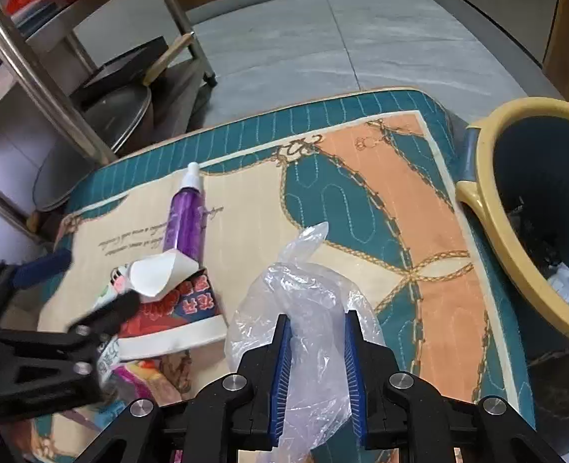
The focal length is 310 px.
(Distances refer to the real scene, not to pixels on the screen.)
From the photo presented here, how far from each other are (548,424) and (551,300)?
1.071 feet

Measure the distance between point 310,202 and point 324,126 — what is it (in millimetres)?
91

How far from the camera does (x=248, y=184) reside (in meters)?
0.29

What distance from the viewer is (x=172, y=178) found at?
331mm

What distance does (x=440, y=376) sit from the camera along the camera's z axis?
16.3 centimetres

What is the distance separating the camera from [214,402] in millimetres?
69

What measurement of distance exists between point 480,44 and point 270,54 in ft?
2.21

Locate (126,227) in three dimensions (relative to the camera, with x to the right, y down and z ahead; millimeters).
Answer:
(-180, -7, 318)

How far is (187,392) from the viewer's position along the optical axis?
0.21 m

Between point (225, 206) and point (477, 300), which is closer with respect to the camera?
point (477, 300)

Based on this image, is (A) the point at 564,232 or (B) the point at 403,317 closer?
(B) the point at 403,317

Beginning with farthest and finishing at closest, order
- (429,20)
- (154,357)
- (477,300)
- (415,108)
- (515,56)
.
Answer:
(429,20)
(515,56)
(415,108)
(154,357)
(477,300)

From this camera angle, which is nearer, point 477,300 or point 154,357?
point 477,300

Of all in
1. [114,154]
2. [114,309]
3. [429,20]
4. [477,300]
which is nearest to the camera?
[114,309]

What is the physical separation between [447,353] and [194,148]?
0.33 m

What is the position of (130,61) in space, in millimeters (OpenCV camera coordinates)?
(-369, -395, 574)

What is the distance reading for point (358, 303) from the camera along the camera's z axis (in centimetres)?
12.4

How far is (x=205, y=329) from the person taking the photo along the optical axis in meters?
0.21

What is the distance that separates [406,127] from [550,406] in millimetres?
435

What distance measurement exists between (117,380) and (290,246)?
0.15m

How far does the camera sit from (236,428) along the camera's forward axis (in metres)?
0.06

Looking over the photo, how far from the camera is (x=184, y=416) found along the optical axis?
0.07 m

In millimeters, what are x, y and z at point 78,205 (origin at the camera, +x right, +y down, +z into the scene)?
(-294, -40, 366)
